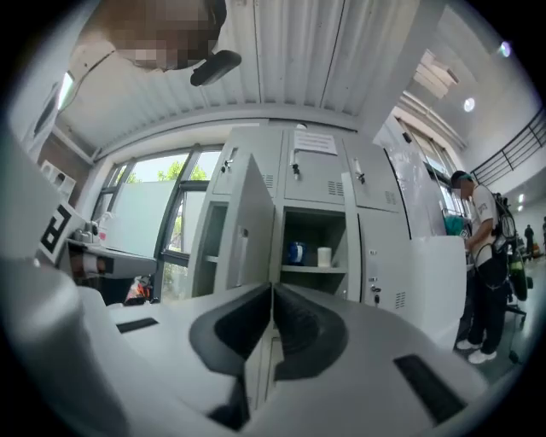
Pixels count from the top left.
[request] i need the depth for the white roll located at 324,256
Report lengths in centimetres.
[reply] Seen from the camera, the white roll located at 324,256 lies at a depth of 46.7 cm.
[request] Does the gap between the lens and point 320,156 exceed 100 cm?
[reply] nope
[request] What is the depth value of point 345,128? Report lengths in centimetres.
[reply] From where the picture was taken, point 345,128 is about 133.9 cm away.
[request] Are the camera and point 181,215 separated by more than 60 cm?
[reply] yep
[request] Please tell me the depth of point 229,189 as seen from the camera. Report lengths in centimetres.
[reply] The z-distance from the camera to point 229,189 is 49.0 cm.
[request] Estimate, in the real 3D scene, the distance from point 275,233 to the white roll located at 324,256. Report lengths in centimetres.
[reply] The distance from point 275,233 to the white roll located at 324,256 is 21.4 cm.
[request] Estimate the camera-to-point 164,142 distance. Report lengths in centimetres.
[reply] The distance from the camera to point 164,142 is 144.2 cm.
